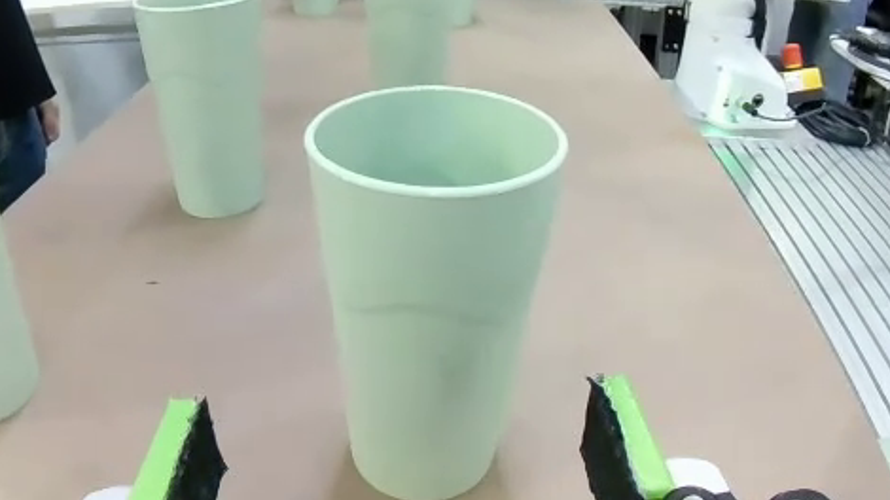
Can you estimate how far the ribbed metal platform seen at 860,247 is from the cup seen at 423,165? I need it in cm. 69.8 cm
Measure the width of the cup seen at 423,165 from the image. I need it in cm. 7.2 cm
